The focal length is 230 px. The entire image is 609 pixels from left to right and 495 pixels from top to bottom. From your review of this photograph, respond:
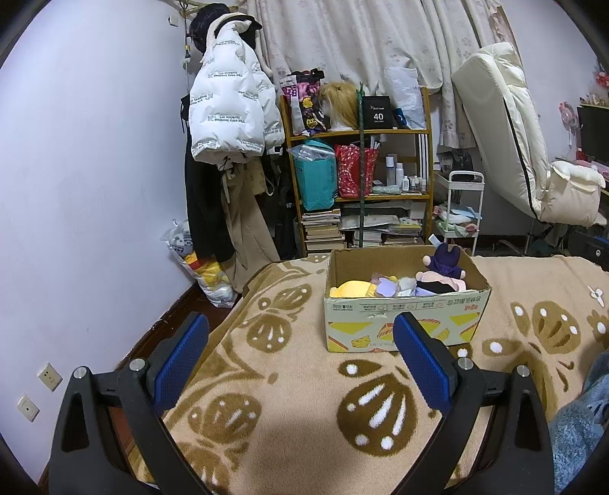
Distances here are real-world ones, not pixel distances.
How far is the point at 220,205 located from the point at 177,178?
341 mm

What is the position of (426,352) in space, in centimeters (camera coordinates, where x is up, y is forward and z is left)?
(-4.0, 7.4, -4.8)

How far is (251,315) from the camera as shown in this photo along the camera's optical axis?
470mm

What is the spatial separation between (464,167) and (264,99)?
0.89 metres

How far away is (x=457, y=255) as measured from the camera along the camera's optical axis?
281 millimetres

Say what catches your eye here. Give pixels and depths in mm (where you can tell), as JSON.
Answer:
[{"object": "yellow plush", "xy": [349, 289], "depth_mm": 338}, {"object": "blanket", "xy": [288, 403], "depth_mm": 273}, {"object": "blue fleecy cloth", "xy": [578, 423]}]

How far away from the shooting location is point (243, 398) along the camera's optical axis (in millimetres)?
292

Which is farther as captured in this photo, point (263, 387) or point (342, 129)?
point (342, 129)

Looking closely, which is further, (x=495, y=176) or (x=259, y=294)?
(x=495, y=176)

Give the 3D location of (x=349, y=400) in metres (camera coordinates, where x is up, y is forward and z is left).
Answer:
(-0.203, 0.261, -0.064)

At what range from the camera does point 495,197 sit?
1119mm

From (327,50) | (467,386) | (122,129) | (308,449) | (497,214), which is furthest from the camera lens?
(497,214)

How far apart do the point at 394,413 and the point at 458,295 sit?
0.574 ft

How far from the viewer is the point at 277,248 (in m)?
1.23

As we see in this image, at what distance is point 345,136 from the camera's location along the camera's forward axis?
1003mm

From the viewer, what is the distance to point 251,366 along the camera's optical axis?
1.135ft

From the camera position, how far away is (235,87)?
68.4 cm

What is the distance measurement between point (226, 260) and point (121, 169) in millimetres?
671
